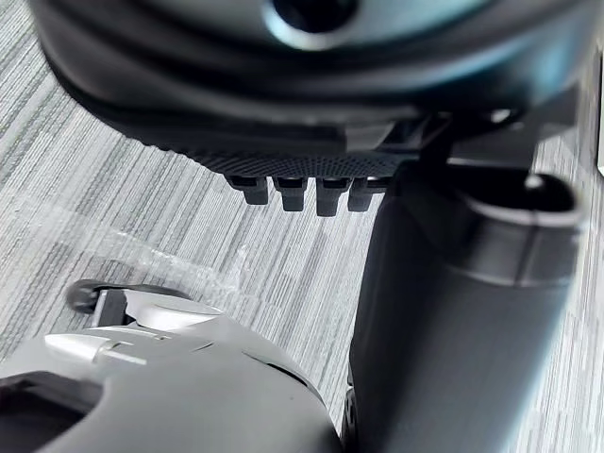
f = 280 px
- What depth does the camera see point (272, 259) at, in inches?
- 25.7 inches
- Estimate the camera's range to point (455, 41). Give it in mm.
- 36 millimetres
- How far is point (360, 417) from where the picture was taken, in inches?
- 2.1 inches
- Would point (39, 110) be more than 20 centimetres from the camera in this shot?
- yes
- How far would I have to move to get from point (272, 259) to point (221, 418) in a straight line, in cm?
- 58.2 centimetres
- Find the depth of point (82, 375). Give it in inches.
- 3.4 inches
